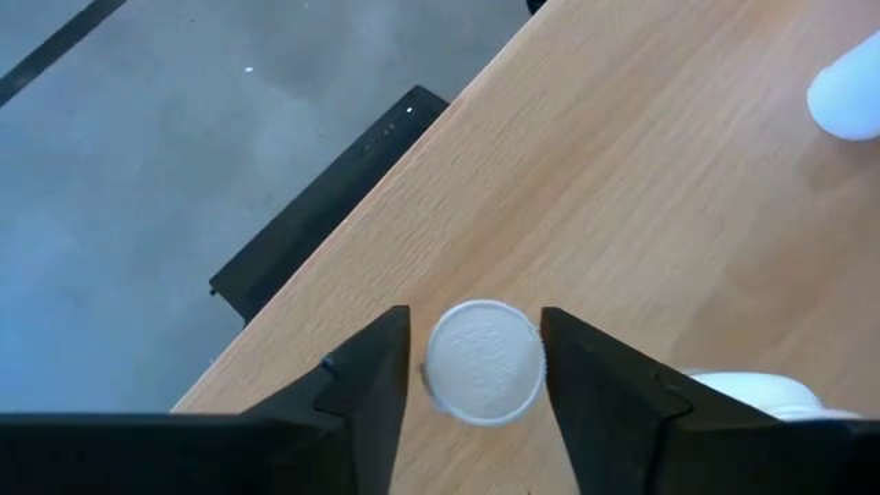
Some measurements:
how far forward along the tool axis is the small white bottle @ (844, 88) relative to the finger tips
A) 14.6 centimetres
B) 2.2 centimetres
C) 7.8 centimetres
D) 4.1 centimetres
C
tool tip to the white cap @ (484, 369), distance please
1.9 centimetres
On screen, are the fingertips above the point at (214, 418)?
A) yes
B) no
A
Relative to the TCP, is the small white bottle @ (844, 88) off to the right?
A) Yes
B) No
A
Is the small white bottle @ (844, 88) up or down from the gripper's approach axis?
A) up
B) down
A
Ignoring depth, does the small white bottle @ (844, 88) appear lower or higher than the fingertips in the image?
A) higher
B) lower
A
